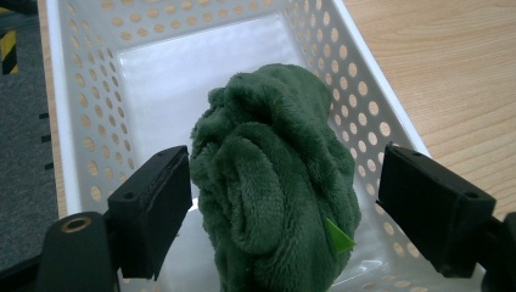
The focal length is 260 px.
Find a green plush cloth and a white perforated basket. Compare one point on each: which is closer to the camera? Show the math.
Green plush cloth: pixel (274, 195), depth ≈ 10.2 cm
White perforated basket: pixel (82, 114), depth ≈ 14.4 cm
Depths: 10.2 < 14.4
Closer: green plush cloth
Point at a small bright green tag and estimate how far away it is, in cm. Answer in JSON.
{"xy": [337, 236], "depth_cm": 11.7}
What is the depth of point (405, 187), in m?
0.084
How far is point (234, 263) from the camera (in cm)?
11.4
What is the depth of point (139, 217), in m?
0.064
